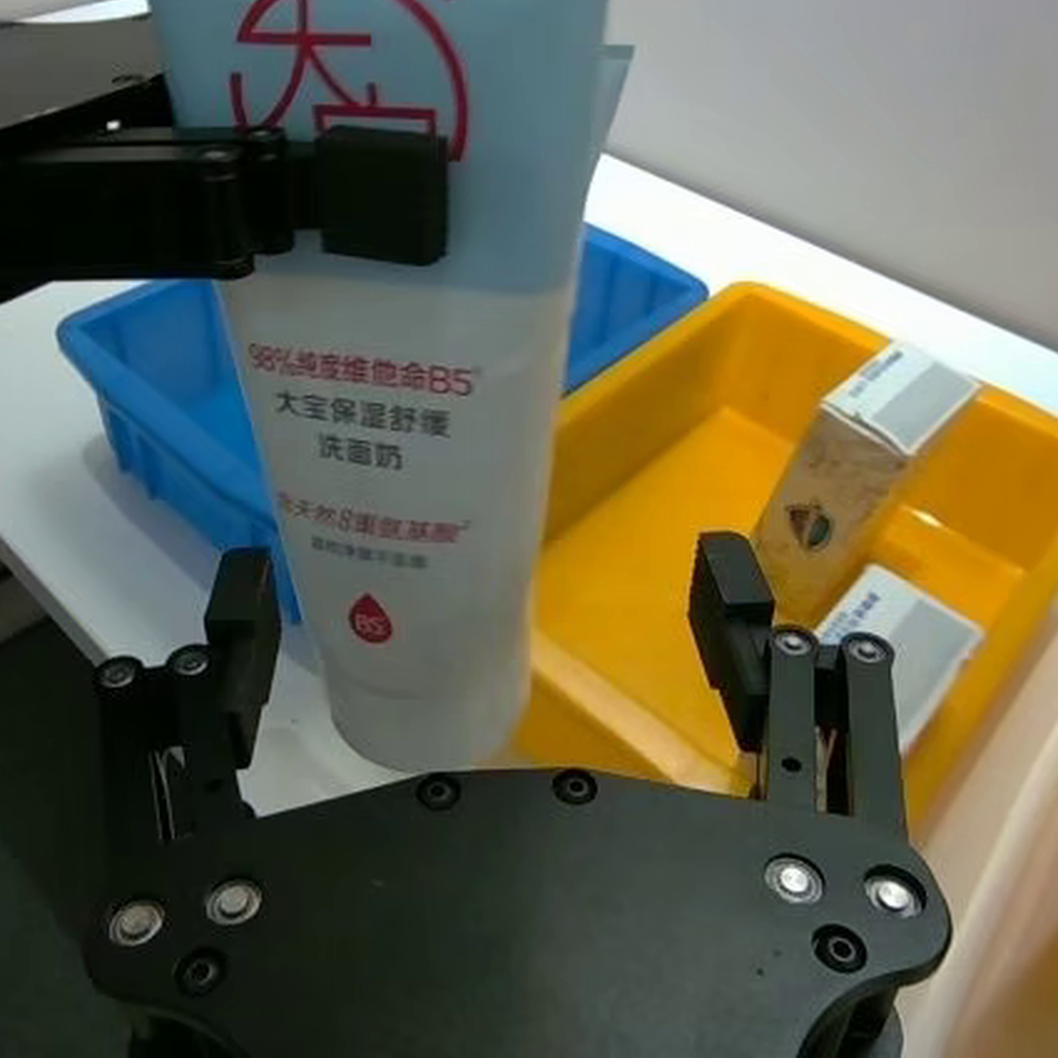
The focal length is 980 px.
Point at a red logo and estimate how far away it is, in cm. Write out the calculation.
Location: (327, 56)
Opposite edges: (236, 37), (462, 71)
Span in pixels = sqrt((462 - 236)^2 + (71 - 37)^2) = 229 px
Actual span: about 3.2 cm
Distance = focal length * actual span / span in pixels = 980 * 3.2 / 229 = 13.7 cm
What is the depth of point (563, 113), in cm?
13.6
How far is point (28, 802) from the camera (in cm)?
106.5
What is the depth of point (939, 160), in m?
0.53
